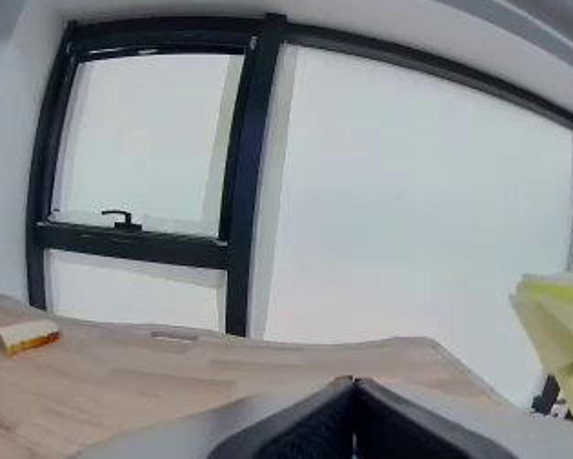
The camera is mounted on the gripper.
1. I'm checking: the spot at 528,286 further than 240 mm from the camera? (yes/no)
No
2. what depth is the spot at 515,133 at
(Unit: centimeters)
96.8 cm
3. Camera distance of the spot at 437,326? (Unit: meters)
1.025 m
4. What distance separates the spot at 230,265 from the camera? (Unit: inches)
37.4 in
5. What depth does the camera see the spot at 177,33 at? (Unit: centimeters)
97.6 cm
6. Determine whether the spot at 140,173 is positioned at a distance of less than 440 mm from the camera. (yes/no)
No
